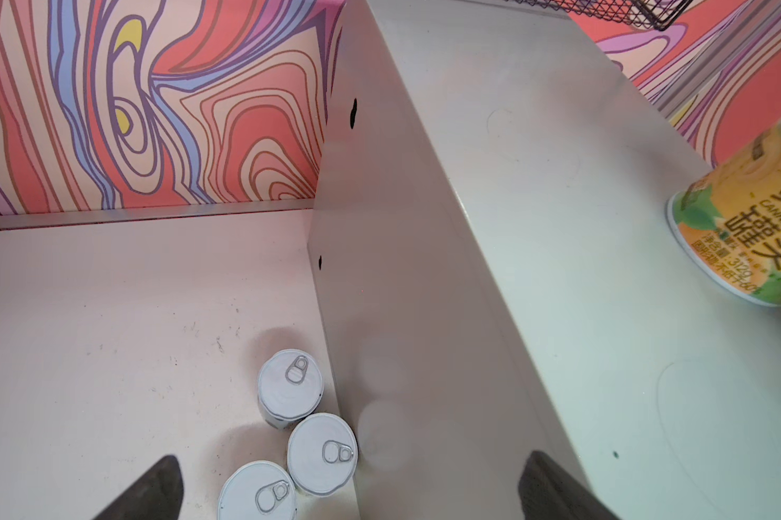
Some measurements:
Prompt: How far is the fingertip position from the yellow-and-green can at x=764, y=223?
(a) 9 inches
(b) 2 inches
(c) 1 inch
(d) 4 inches
Response: a

